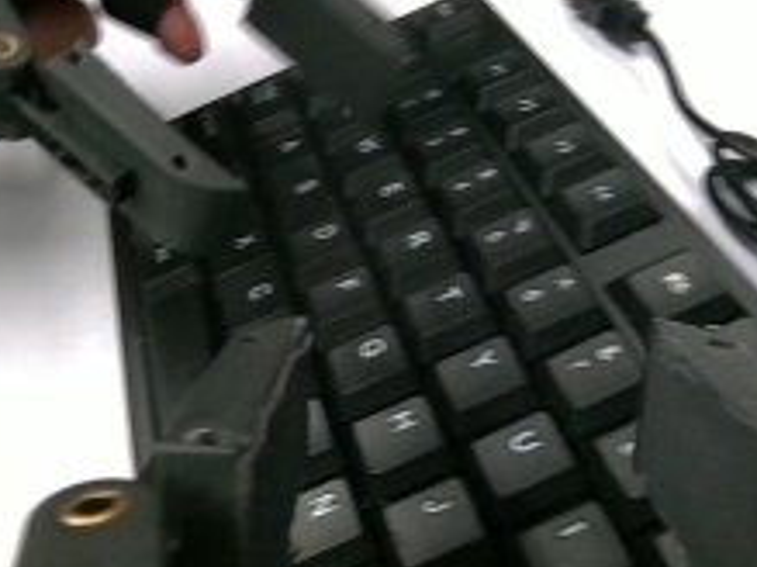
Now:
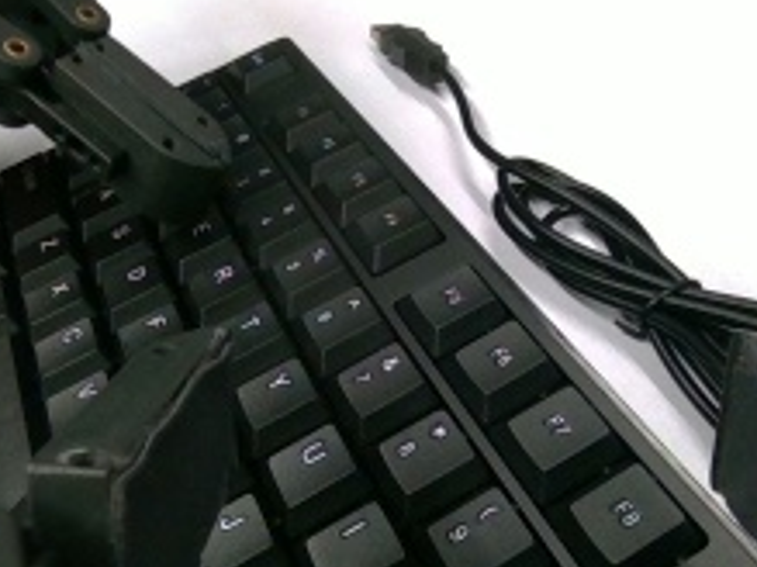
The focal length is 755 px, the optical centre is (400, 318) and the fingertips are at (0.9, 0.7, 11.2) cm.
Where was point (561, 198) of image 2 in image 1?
out of view
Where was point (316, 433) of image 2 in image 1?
[527, 420]
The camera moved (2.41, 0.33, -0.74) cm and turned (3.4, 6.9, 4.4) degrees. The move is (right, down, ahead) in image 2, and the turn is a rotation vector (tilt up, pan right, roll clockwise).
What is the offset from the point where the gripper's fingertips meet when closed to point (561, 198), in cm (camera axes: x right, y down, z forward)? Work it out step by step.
In image 1: out of view, so can't triangulate
Depth by eye ≈ 18.7 cm
Right of the camera = (x − centre x) × depth / focal length = (561 − 400) × 18.7 / 755 = 4.0 cm
Down from the camera = (y − centre y) × depth / focal length = (198 − 318) × 18.7 / 755 = -3.0 cm
From the fingertips = (right, down, depth) − fingertips = (4.0, -3.0, 18.7) − (0.9, 0.7, 11.2) = (3.1, -3.7, 7.5) cm
Would closing now pinch that exact spot? no
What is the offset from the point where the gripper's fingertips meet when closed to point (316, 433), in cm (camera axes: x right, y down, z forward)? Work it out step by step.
In image 1: (527, 420)
Lens distortion: small
Corrected for the turn = (527, 420) rotated by (-3.4, -6.9, -4.4) degrees = (445, 458)
Parallax in x = 445 − 316 = 129 px
Pixels from centre = 445 − 400 = 45 px
Depth = (focal length × move right − pixels from centre × move ahead) / parallax = (755 × 2.41 − 45 × (-0.74)) / 129 = (1819.55 − (-33.3)) / 129 = 1852.85 / 129 = 14.4 cm
Right of the camera = (x − centre x) × depth / focal length = (316 − 400) × 14.4 / 755 = -1.6 cm
Down from the camera = (y − centre y) × depth / focal length = (433 − 318) × 14.4 / 755 = 2.2 cm
From the fingertips = (right, down, depth) − fingertips = (-1.6, 2.2, 14.4) − (0.9, 0.7, 11.2) = (-2.5, 1.5, 3.2) cm
Would closing now pinch that exact spot? no
